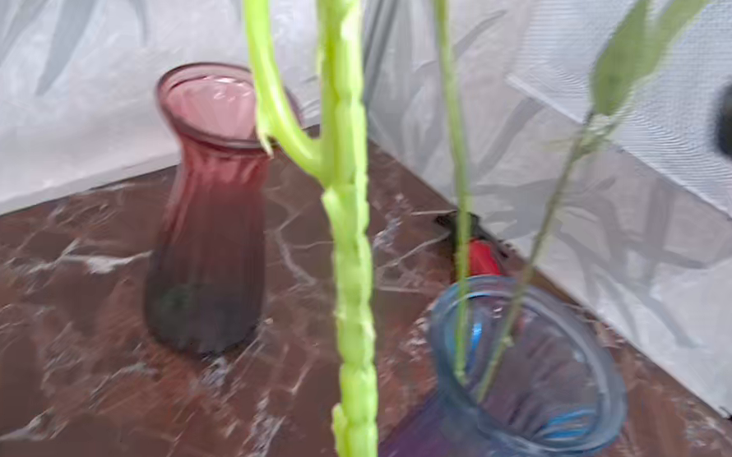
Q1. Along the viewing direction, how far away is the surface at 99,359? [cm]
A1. Somewhere near 45.6 cm.

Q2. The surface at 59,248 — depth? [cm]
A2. I'd estimate 52.7 cm.

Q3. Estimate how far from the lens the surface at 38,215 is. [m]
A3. Looks like 0.549 m.

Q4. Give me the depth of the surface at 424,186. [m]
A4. About 0.782 m from the camera.

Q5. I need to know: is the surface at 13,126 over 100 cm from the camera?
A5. no

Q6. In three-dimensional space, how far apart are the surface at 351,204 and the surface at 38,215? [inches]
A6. That's roughly 22.5 in.

